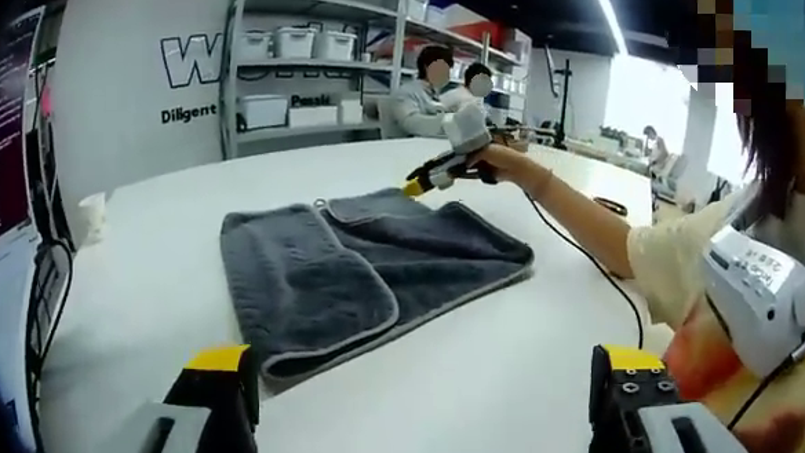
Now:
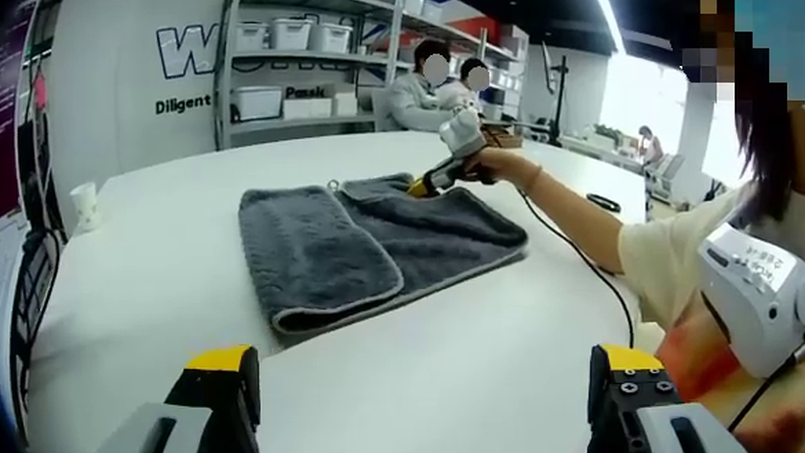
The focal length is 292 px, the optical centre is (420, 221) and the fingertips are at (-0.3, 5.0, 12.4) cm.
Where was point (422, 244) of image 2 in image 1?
[418, 265]
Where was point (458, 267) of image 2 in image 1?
[458, 290]
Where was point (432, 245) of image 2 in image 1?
[429, 265]
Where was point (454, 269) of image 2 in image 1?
[454, 292]
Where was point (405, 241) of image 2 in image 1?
[400, 264]
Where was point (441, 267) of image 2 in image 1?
[440, 291]
